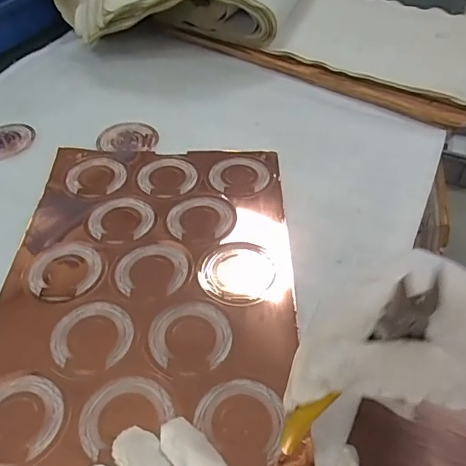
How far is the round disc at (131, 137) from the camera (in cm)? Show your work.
Edge pixels: (97, 138), (158, 137)
Real size ≈ 6.3 cm
Size in the image = √((158 − 97)² + (138 − 137)²) = 61 px
Focal length ≈ 470 px
Distance = focal length × real size ÷ size in the image = 470 × 6.3 ÷ 61 = 48.5 cm
